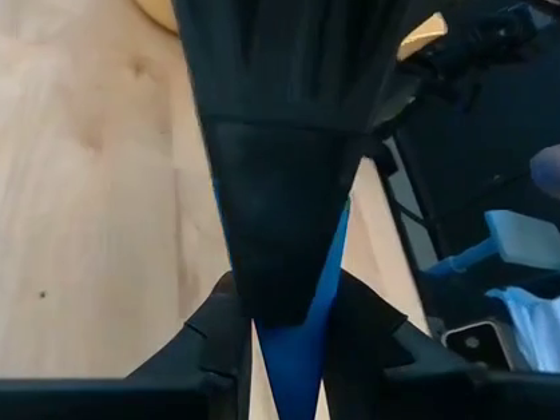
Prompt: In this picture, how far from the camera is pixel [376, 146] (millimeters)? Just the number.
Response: 475

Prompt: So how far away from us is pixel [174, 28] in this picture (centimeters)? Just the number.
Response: 34.1

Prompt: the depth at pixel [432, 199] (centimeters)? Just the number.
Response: 229.4

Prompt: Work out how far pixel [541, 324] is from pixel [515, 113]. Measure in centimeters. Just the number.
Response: 149.3

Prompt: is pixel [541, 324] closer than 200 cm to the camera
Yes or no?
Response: yes

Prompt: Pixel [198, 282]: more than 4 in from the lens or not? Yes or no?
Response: yes

